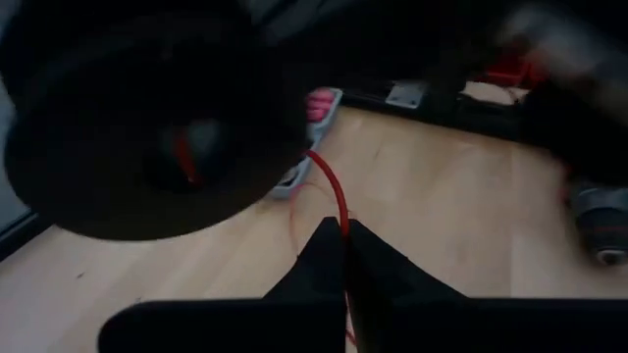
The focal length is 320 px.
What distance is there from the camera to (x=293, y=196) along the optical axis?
1.252 feet

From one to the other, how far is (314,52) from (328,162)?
1.098 ft

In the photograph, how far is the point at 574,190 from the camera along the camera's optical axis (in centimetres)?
34.1

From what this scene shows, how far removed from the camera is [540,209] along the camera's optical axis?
14.28 inches

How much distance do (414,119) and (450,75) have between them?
1.358 ft

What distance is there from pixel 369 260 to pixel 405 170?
361 mm

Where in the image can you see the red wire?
(341, 208)

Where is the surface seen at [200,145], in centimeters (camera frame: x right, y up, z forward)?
(-2.9, 0.9, 8.1)

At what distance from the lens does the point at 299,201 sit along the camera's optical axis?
0.379m

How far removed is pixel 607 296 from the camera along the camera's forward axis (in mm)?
284

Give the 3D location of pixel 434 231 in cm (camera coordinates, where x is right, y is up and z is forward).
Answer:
(12.7, -5.7, 34.1)

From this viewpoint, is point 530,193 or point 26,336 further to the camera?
point 530,193

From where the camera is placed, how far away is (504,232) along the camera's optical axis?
13.32 inches

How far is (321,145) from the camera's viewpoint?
0.462 meters

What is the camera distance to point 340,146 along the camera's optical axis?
460 mm

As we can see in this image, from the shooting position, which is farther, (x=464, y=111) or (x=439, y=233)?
(x=464, y=111)

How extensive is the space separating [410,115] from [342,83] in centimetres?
42.4

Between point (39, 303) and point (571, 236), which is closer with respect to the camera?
point (39, 303)
